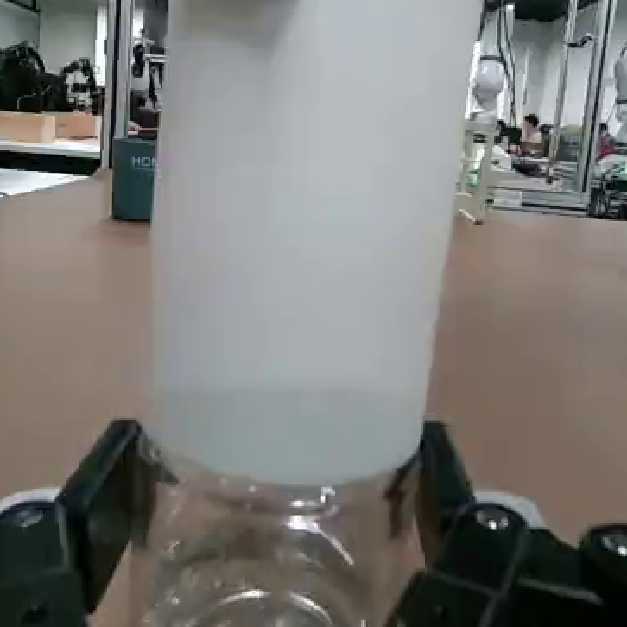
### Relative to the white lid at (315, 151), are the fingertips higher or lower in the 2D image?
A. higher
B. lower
B

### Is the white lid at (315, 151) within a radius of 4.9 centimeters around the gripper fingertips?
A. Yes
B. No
B

